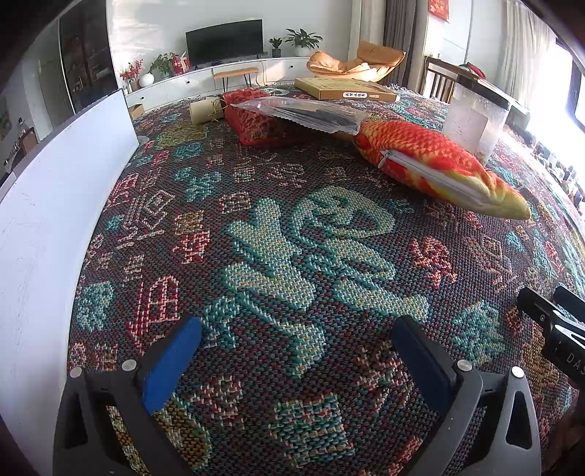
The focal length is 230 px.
Tell me how far into the scene the point at <343, 88> sits, measured from the camera. Approx. 326 mm.
I want the one farther from the camera, the point at <357, 415> or the point at <245, 260>. The point at <245, 260>.
Is the point at <321, 374> more in the foreground than the point at <298, 86>? Yes.
what is distance of the point at <366, 199> to the camera Approx. 169 mm.
Quick check: how far is the point at <366, 199> from the point at <170, 385>? Approx. 173 mm.
is the point at <170, 385> further away than 200 mm from cam No.
